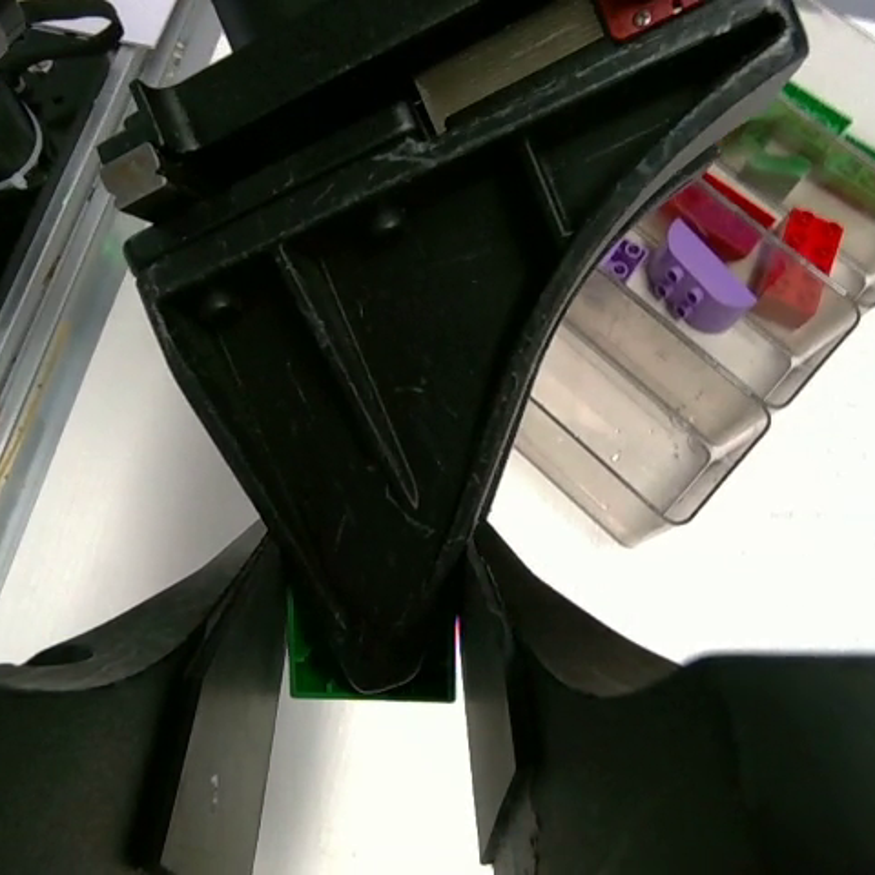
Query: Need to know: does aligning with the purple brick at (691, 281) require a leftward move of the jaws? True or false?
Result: false
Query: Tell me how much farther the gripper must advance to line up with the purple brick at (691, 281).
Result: Roughly 9.3 inches ahead of the tips.
